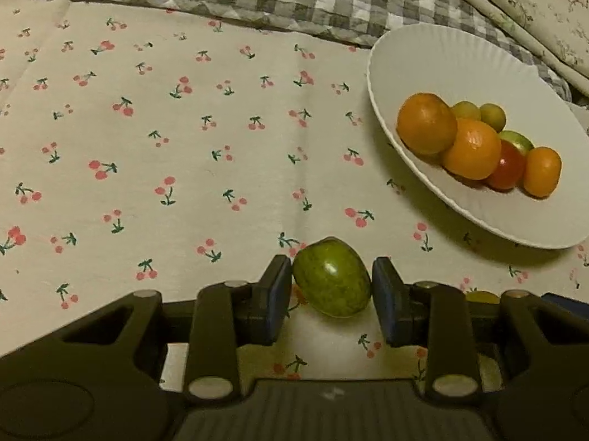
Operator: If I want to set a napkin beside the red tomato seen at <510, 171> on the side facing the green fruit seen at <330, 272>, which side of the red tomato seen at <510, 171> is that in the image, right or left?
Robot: Left
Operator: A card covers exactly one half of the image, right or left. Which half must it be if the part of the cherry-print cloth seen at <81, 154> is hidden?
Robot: Left
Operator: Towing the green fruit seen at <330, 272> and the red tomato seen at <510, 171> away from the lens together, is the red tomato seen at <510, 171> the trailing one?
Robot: No
